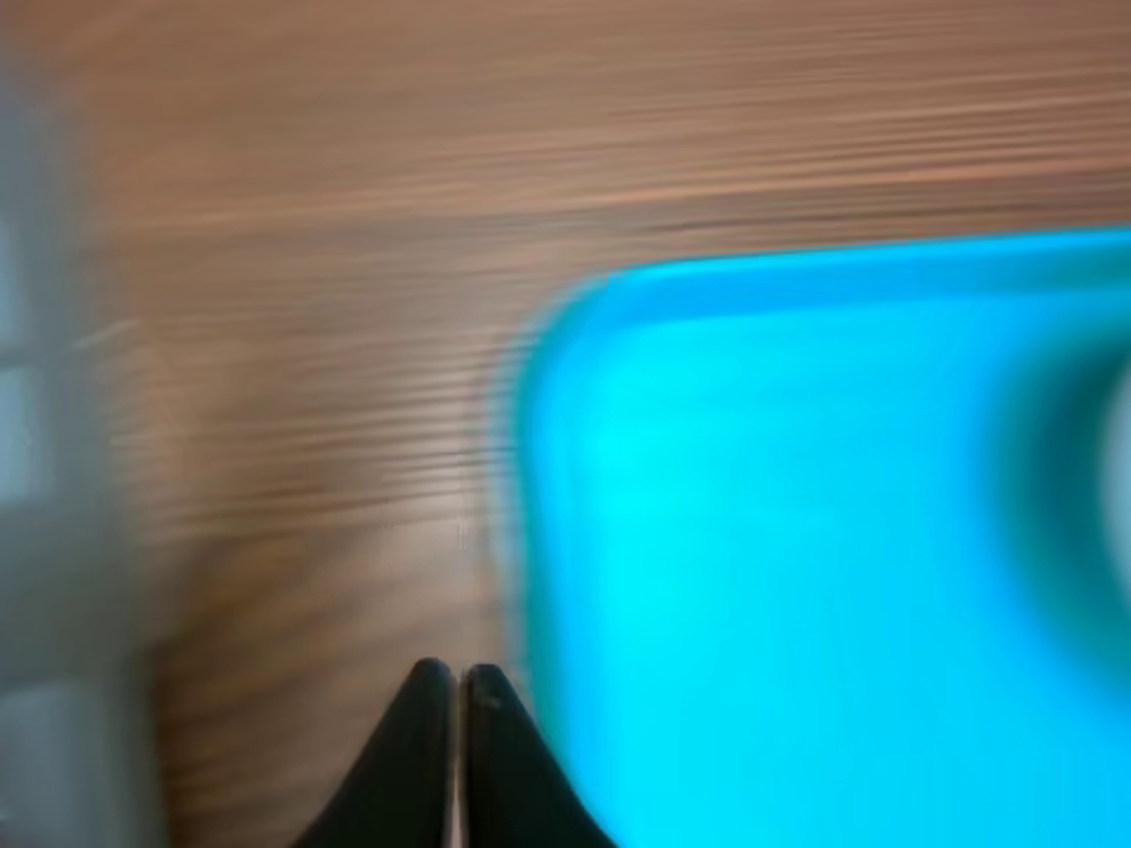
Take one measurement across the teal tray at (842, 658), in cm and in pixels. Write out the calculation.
Physical size ≈ 17.1 cm
Opposite edges: (526, 535), (1101, 535)
Size in the image = 1101 - 526 = 575 px
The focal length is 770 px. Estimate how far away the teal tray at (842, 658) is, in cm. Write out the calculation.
Depth = focal length * physical size / size in the image = 770 * 17.1 / 575 = 22.9 cm
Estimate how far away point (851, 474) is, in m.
0.219
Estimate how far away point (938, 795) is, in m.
0.214
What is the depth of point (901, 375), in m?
0.223
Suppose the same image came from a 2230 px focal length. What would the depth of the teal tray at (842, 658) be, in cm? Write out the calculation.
Depth = focal length * physical size / size in the image = 2230 * 17.1 / 575 = 66.3 cm
